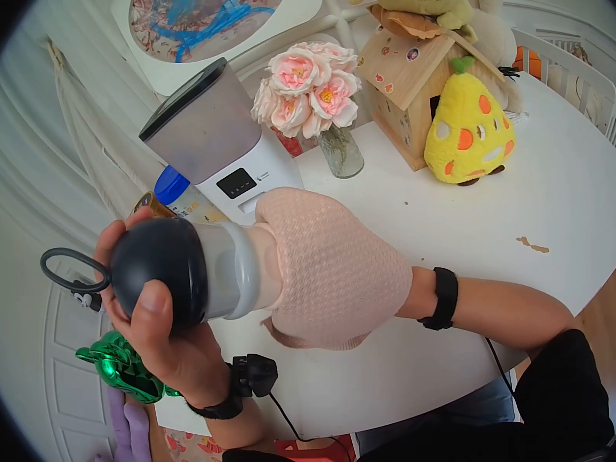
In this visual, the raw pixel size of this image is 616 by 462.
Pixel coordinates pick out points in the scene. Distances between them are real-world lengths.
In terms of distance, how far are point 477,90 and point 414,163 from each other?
198 mm

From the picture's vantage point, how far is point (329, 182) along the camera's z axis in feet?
1.612

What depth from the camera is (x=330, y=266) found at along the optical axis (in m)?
0.184

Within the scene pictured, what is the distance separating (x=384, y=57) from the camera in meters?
0.332

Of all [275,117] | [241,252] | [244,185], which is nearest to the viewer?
[241,252]

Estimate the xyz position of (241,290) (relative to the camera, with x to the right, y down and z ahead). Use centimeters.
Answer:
(-4.4, 3.9, 14.8)

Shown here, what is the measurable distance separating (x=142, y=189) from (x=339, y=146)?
745mm

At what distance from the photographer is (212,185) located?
407mm

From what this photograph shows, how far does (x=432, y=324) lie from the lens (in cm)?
21.3

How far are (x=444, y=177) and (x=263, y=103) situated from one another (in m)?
0.313

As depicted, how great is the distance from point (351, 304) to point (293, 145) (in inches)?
23.18

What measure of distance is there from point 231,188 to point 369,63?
36.9 cm

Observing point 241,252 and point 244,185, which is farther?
point 244,185

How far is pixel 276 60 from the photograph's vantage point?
0.274 meters

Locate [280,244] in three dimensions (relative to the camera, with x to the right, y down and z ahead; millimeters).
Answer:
(-21, 10, 175)

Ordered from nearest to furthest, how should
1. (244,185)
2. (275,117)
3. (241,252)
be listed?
(241,252)
(275,117)
(244,185)

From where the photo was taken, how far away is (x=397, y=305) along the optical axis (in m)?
0.205

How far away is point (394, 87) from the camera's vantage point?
0.311 m

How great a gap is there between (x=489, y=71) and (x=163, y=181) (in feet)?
2.285

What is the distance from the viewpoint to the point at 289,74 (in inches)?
11.17

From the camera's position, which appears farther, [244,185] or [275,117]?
[244,185]

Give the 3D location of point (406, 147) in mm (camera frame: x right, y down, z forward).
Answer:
(196, -167, 426)
